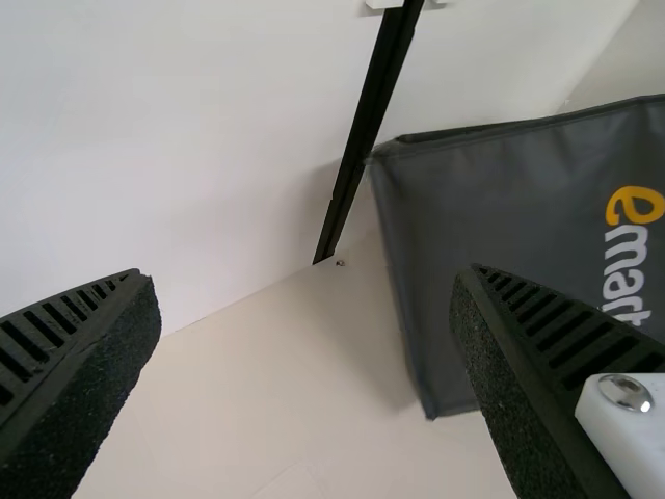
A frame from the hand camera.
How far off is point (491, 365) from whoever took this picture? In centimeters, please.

8.8 cm

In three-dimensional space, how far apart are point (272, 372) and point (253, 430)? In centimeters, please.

6.6 cm

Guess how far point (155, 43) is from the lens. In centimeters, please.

22.4 cm

